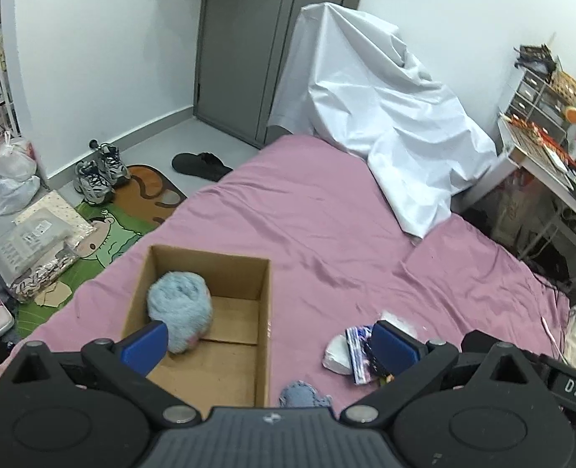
Input: Please give distance of the pink bed at [316, 221] from the white sheet at [379, 116].
Output: Approximately 426 millimetres.
Input: Of the white sheet at [379, 116] and the cartoon mat at [115, 237], which lies nearer to the camera?
Output: The white sheet, it seems.
Input: Is it point [120, 215] or the open cardboard box at [264, 304] that's closer to the camera?
Output: The open cardboard box at [264, 304], I think.
Input: The pink bed at [316, 221] and the fluffy blue plush at [180, 304]: which is further from the camera?
Output: That's the pink bed.
Input: Given point [186, 93] and point [116, 301], return the one farther from the camera.
Output: Looks like point [186, 93].
Input: i need the depth for the patterned packet at [358, 346]
Output: It's roughly 350 millimetres from the lens.
